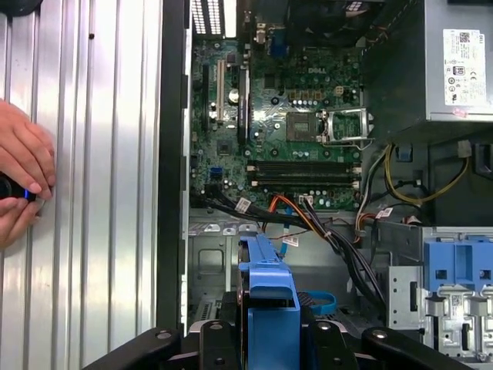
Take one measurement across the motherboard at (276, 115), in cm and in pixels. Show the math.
Physical size ≈ 20.8 cm
Edge pixels: (272, 194), (281, 50)
Size in the image = sqrt((281 - 272)^2 + (194 - 50)^2) = 144 px
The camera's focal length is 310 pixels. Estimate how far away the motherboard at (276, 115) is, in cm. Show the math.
Depth = focal length * physical size / size in the image = 310 * 20.8 / 144 = 44.8 cm
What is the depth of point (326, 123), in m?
0.435
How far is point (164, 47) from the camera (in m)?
0.278
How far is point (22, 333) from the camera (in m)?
0.435
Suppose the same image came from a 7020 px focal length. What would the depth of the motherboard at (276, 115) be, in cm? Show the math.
Depth = focal length * physical size / size in the image = 7020 * 20.8 / 144 = 1014.0 cm
